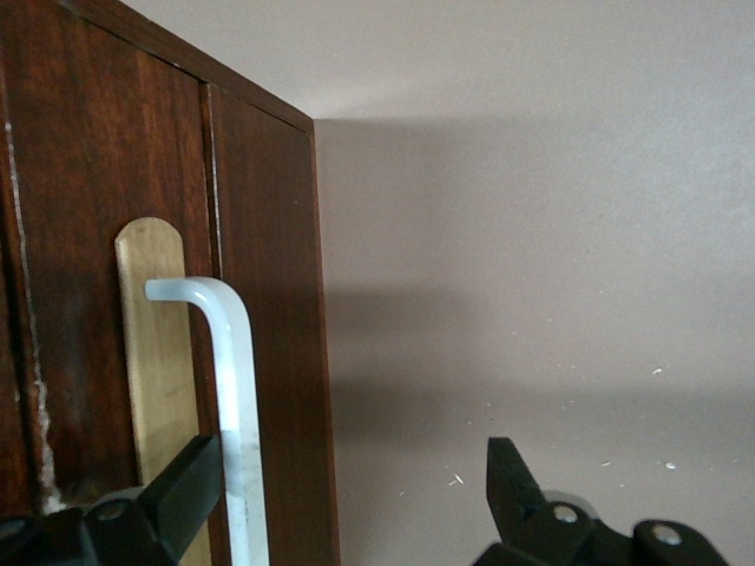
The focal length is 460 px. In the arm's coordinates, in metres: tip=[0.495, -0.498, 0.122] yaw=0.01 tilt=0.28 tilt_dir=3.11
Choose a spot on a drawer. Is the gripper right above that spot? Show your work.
Drawer: at (119, 296)
Spot straight below the gripper: (422, 369)
Error right in the image ~ -0.066 m
Error up in the image ~ 0.063 m
Image right, in the arm's axes = (cos(yaw), sin(yaw)) = (cos(0.01), sin(0.01)) = (1.000, 0.010)
Image up, in the arm's axes = (-sin(yaw), cos(yaw)) = (-0.010, 1.000)
Move = error right * image right + error up * image up = -0.066 * (1.000, 0.010) + 0.063 * (-0.010, 1.000) = (-0.067, 0.062) m
Target = tip + move = (0.495, -0.498) + (-0.067, 0.062) = (0.428, -0.436) m
Distance to move = sqrt((-0.067)**2 + 0.062**2) = 0.091 m
Lined up (within 0.02 m)? 0.091 >= 0.02, so no
